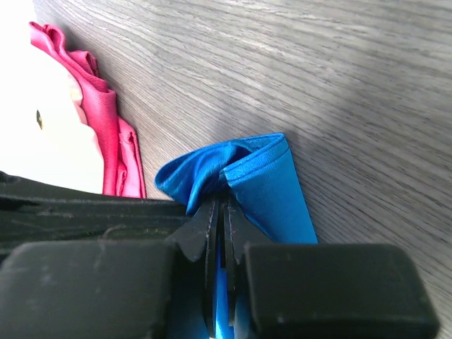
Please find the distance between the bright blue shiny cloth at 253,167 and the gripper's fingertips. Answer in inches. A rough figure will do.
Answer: About 2 inches.
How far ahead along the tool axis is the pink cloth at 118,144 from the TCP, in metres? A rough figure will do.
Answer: About 0.10 metres.
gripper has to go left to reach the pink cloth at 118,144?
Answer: Yes.
